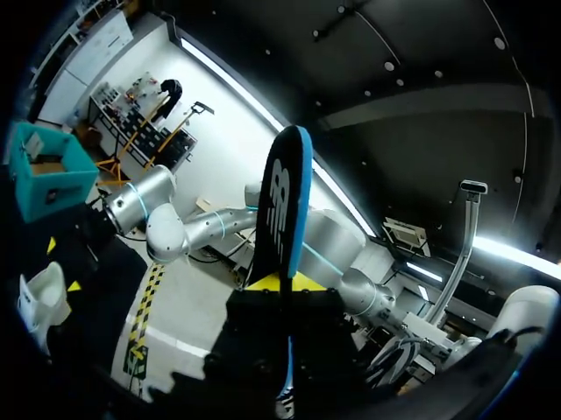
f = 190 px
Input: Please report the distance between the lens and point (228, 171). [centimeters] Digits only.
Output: 294.3
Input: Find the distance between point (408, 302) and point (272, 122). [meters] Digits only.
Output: 6.594
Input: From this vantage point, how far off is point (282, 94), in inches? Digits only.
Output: 106.8
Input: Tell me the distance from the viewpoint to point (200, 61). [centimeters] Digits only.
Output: 235.3
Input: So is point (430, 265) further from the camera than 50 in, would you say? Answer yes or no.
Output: yes
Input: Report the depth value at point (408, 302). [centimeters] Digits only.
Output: 453.0
